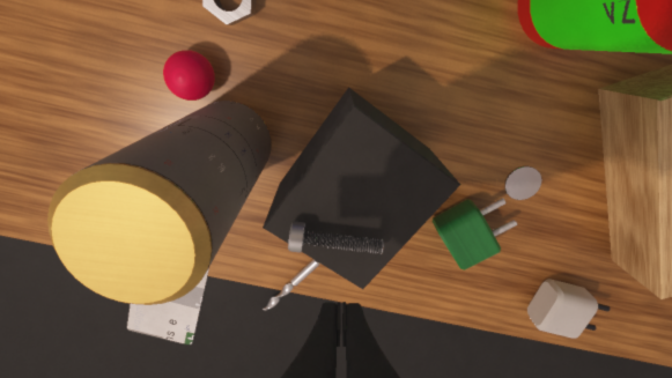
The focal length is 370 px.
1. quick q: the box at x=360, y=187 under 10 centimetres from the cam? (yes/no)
no
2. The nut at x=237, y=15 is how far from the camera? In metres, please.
0.201 metres or so.
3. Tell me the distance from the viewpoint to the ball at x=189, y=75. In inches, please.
Maybe 7.9 inches.
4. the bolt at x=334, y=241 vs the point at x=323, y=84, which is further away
I think the point at x=323, y=84.
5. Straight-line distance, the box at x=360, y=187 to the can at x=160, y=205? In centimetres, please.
About 9.7 centimetres.
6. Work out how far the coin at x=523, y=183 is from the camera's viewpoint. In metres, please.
Maybe 0.250 metres.
